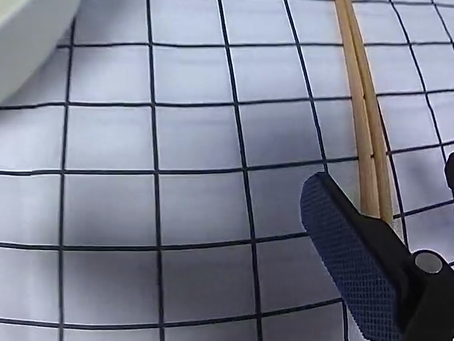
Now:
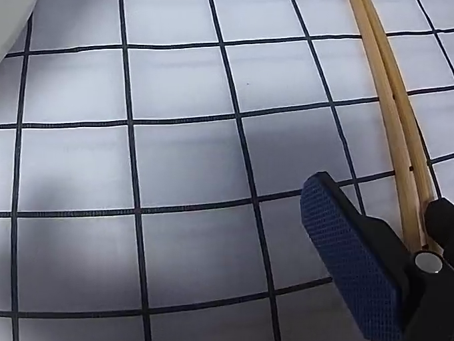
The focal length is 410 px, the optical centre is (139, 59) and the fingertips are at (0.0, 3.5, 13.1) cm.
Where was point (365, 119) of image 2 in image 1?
[338, 114]
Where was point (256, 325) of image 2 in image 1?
[243, 265]
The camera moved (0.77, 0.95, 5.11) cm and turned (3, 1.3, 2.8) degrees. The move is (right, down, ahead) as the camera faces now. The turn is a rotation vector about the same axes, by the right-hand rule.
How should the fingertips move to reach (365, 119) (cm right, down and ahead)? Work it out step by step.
Same point in image 1: (338, 114)
Lens distortion: too large to triangulate
Depth ≈ 17.3 cm
Right of the camera ≈ 10.8 cm
Down from the camera ≈ 2.9 cm
Offset = (right, down, depth) - fingertips = (10.8, 2.9, 17.3) - (0.0, 3.5, 13.1) = (10.8, -0.6, 4.2) cm
Between the fingers? no
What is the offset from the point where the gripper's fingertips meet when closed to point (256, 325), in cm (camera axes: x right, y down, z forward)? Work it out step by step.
Same point in image 1: (243, 265)
Lens distortion: too large to triangulate
Depth ≈ 12.4 cm
Right of the camera ≈ 4.3 cm
Down from the camera ≈ 9.8 cm
Offset = (right, down, depth) - fingertips = (4.3, 9.8, 12.4) - (0.0, 3.5, 13.1) = (4.3, 6.3, -0.7) cm
Between the fingers? no
